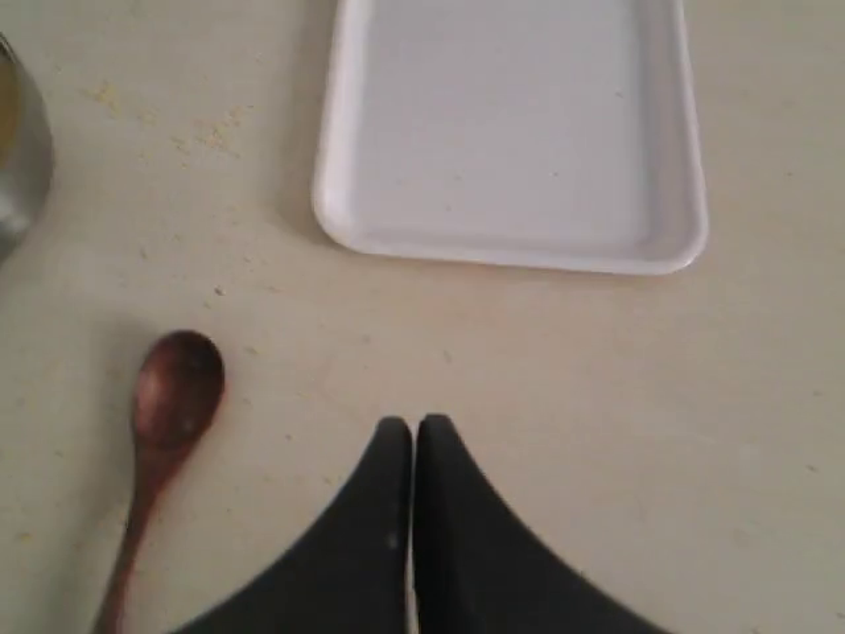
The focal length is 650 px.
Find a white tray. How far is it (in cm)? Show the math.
Position in the image: (520, 132)
Edge pixels: (322, 137), (697, 137)
Span in the image = 697 − 322 = 375 px
Physical span ≈ 20.0 cm
Depth = focal length × physical span / span in the image = 650 × 20.0 / 375 = 34.7 cm
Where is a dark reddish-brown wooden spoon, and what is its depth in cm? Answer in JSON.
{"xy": [180, 383], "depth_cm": 29.2}
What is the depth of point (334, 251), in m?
0.331
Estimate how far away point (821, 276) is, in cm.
32.8
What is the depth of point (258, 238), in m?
0.332
